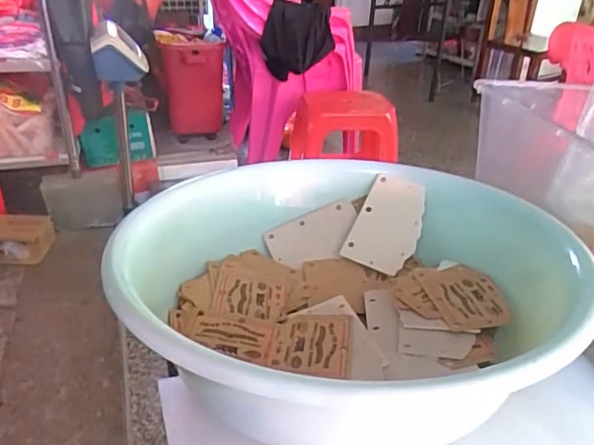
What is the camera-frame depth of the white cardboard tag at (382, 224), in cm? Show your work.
Edges: (407, 180), (370, 268)
Physical size parallel to the image plane ≈ 8.2 cm
Apparent size = √((407 - 370)² + (268 - 180)²) = 95 px
Focal length ≈ 540 px
Distance = focal length × physical size / apparent size = 540 × 8.2 / 95 = 46.6 cm
